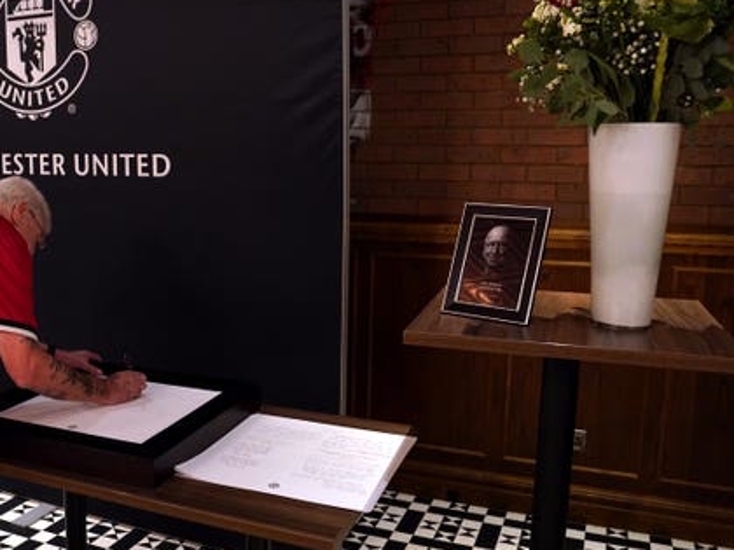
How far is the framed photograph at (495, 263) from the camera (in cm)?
163.8
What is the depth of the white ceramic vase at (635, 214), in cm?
152.2
